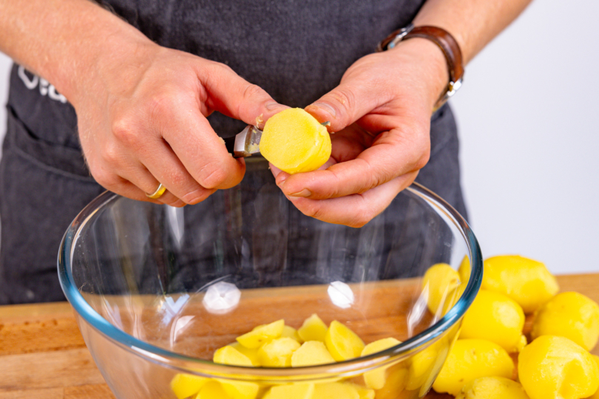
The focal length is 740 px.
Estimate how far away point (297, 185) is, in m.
0.455
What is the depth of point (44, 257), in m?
0.732
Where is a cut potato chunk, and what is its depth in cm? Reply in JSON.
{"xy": [295, 141], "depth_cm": 44.8}
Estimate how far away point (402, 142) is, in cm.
50.3
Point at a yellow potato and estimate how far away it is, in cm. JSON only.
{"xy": [520, 280], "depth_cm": 55.6}
